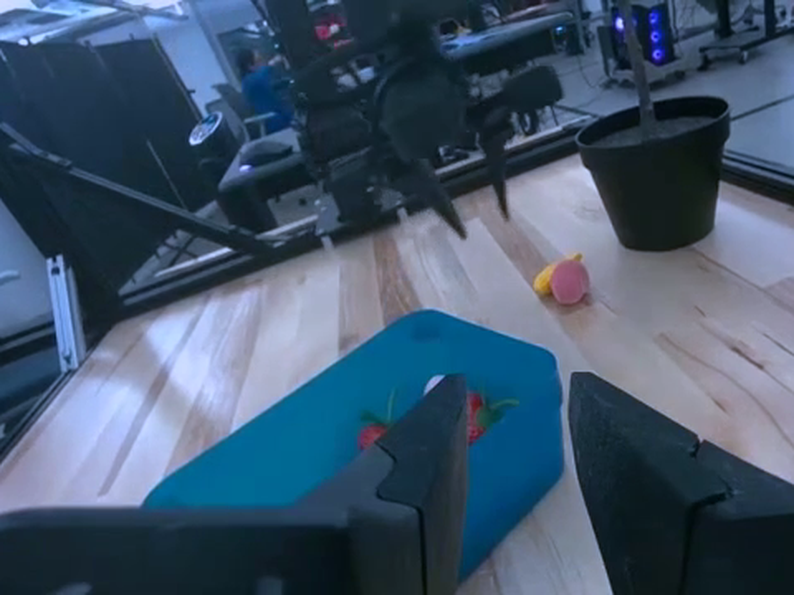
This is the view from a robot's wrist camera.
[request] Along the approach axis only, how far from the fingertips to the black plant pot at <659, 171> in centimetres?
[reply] around 31.9 cm
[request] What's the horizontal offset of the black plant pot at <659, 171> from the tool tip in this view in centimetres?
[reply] 13.3 cm to the right
